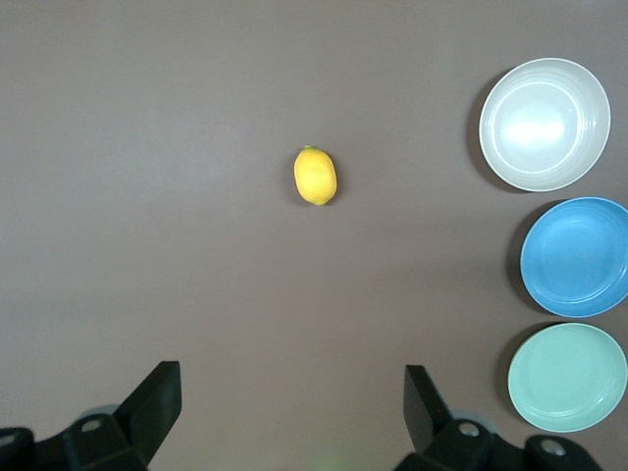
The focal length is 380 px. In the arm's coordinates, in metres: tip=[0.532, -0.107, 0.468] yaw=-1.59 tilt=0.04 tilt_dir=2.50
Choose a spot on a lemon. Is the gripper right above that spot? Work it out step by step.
Lemon: pixel (315, 174)
Going straight down, the gripper lands at: (317, 243)
Offset right in the image ≈ 0.001 m
Offset up in the image ≈ 0.111 m
Image right, in the arm's axes = (cos(yaw), sin(yaw)) = (cos(-1.59), sin(-1.59)) = (-0.019, -1.000)
Image up, in the arm's axes = (-sin(yaw), cos(yaw)) = (1.000, -0.019)
Move = offset right × image right + offset up × image up = 0.001 × (-0.019, -1.000) + 0.111 × (1.000, -0.019) = (0.111, -0.003) m
Target = tip + move = (0.532, -0.107) + (0.111, -0.003) = (0.643, -0.110) m
Distance to move = √(0.111² + (-0.003)²) = 0.111 m
Lined up (within 0.02 m)? 0.111 ≥ 0.02, so no
